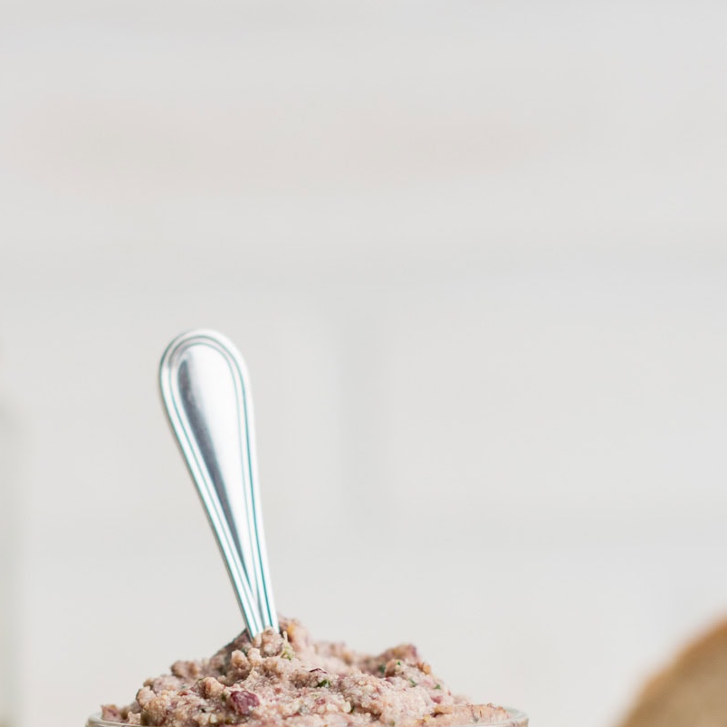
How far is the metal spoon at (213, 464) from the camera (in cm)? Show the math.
Edges: (193, 331), (254, 636)
Physical size across the view ≈ 4.3 cm
Apparent size = sqrt((254 - 193)^2 + (636 - 331)^2) = 311 px
Focal length ≈ 4660 px
Distance = focal length * physical size / apparent size = 4660 * 4.3 / 311 = 64.4 cm
